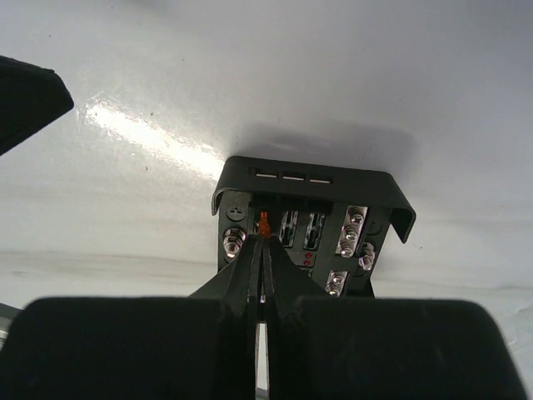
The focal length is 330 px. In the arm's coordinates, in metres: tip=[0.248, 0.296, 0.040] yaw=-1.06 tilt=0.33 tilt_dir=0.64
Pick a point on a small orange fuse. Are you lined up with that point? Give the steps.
Small orange fuse: pixel (264, 223)
Where the gripper would land: (257, 231)
Offset right in the picture ≈ 0.003 m
Offset up in the picture ≈ 0.006 m
Picture right, in the arm's axes = (cos(yaw), sin(yaw)) = (cos(-1.06), sin(-1.06)) = (0.489, -0.872)
Picture up, in the arm's axes = (-sin(yaw), cos(yaw)) = (0.872, 0.489)
Move = offset right × picture right + offset up × picture up = 0.003 × (0.489, -0.872) + 0.006 × (0.872, 0.489) = (0.007, 0.000) m
New position = tip + move = (0.248, 0.296) + (0.007, 0.000) = (0.255, 0.296) m
Distance to move = √(0.007² + 0.000²) = 0.007 m
Lined up (within 0.02 m)? 0.007 < 0.02, so yes
